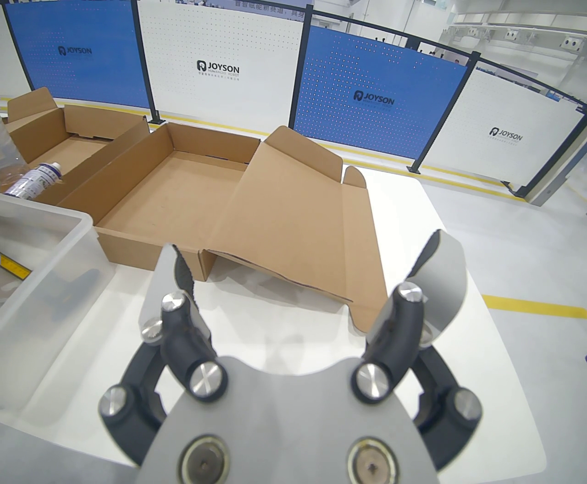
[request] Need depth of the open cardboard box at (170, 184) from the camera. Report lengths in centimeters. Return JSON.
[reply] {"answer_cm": 43}
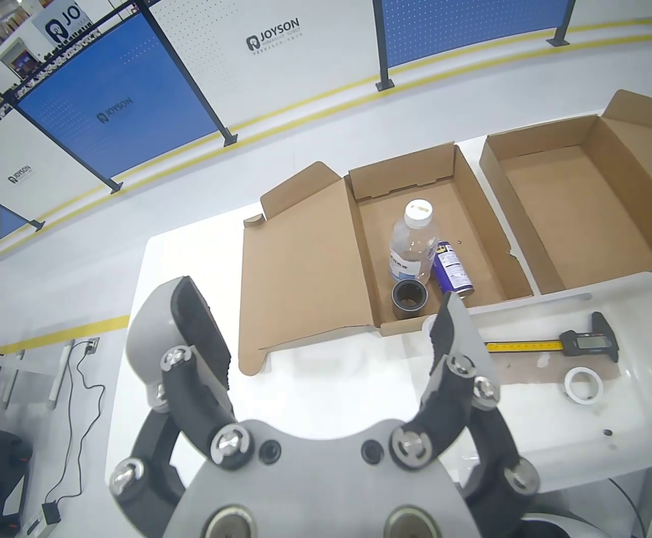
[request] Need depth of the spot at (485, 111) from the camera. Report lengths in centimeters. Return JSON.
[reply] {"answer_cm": 161}
